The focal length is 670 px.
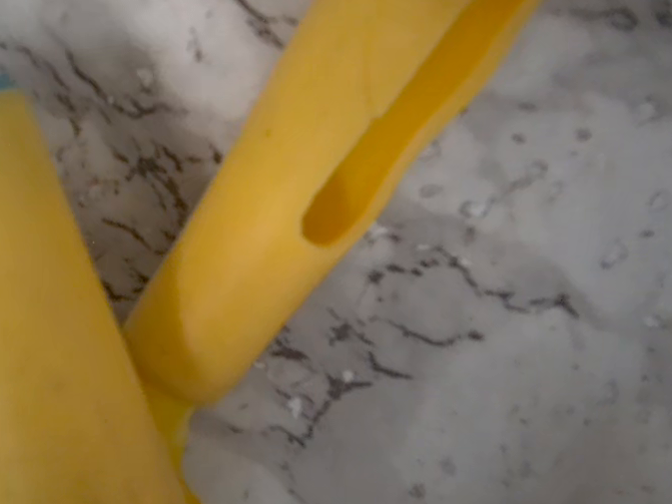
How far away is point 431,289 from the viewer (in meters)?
0.115

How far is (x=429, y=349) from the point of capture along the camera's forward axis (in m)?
0.118

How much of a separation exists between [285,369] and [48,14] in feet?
0.200

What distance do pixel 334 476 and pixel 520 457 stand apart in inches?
1.35

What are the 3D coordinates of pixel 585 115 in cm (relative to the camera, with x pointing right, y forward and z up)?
(3.6, 11.9, 2.0)

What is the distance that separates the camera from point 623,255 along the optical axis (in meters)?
0.128

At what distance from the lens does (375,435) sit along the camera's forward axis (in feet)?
0.386

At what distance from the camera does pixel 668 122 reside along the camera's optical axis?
0.411ft

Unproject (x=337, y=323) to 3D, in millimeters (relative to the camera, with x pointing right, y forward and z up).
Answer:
(-1, 110, -11)

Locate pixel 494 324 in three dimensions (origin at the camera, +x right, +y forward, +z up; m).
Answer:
(0.024, 0.122, -0.011)

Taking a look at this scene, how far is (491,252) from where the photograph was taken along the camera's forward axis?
0.388 ft

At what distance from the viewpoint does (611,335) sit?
13.1 centimetres

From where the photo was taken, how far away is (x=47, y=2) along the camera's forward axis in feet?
0.275

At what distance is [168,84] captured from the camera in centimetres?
9.2
